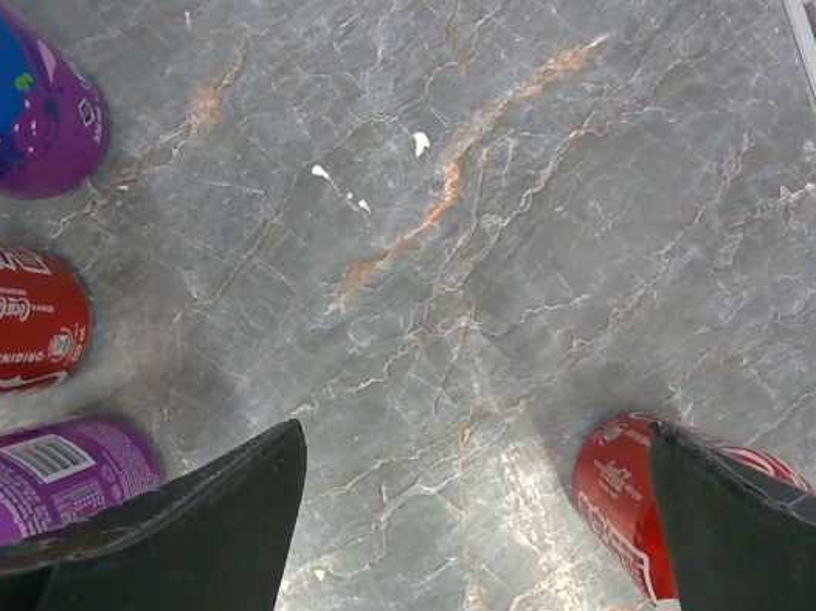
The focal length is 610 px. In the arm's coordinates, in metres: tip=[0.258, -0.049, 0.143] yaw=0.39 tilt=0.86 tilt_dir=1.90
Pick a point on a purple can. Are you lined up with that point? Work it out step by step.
Purple can: at (56, 473)
Spot straight below the gripper: (455, 402)
Gap right in the image ~ -0.136 m
Gap up in the image ~ -0.019 m
Image right, in the arm's axes = (cos(yaw), sin(yaw)) = (cos(0.39), sin(0.39)) = (0.925, 0.380)
Image up, in the arm's axes = (-sin(yaw), cos(yaw)) = (-0.380, 0.925)
Move = gap right * image right + gap up * image up = -0.136 * (0.925, 0.380) + (-0.019) * (-0.380, 0.925) = (-0.119, -0.069) m
Target = tip + move = (0.258, -0.049) + (-0.119, -0.069) = (0.139, -0.118) m
Distance to move = sqrt((-0.119)**2 + (-0.069)**2) = 0.138 m
Lined up (within 0.02 m)? 0.138 >= 0.02, so no
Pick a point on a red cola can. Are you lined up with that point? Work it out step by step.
Red cola can: at (612, 476)
Spot straight below the gripper: (455, 402)
Gap right in the image ~ 0.058 m
Gap up in the image ~ -0.025 m
Image right, in the arm's axes = (cos(yaw), sin(yaw)) = (cos(0.39), sin(0.39)) = (0.925, 0.380)
Image up, in the arm's axes = (-sin(yaw), cos(yaw)) = (-0.380, 0.925)
Move = gap right * image right + gap up * image up = 0.058 * (0.925, 0.380) + (-0.025) * (-0.380, 0.925) = (0.063, -0.001) m
Target = tip + move = (0.258, -0.049) + (0.063, -0.001) = (0.321, -0.050) m
Distance to move = sqrt(0.063**2 + (-0.001)**2) = 0.063 m
Lined up (within 0.02 m)? 0.063 >= 0.02, so no
